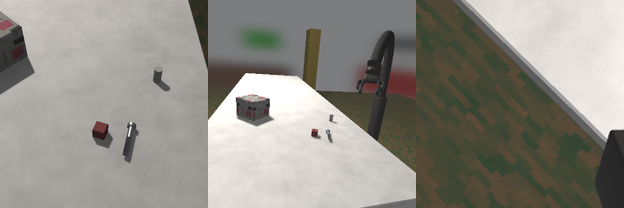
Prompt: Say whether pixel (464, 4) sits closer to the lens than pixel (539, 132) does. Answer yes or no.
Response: yes

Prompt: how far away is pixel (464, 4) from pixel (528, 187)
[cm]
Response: ~83.6 cm

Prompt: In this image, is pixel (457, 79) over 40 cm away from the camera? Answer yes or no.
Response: yes

